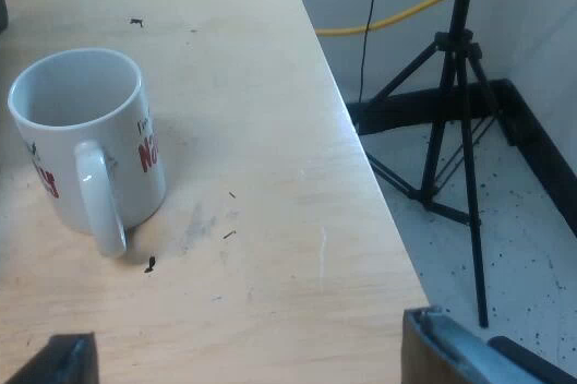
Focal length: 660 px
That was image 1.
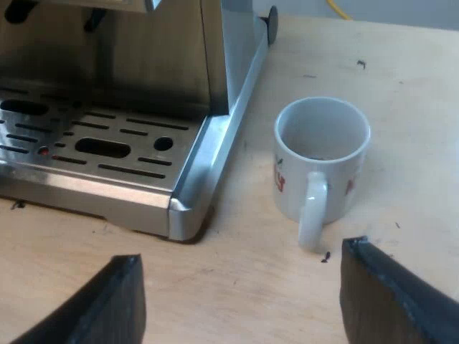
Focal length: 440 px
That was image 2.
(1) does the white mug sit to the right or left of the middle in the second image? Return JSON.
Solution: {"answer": "right"}
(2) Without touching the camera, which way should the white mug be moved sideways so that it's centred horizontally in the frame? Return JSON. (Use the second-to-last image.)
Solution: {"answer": "right"}
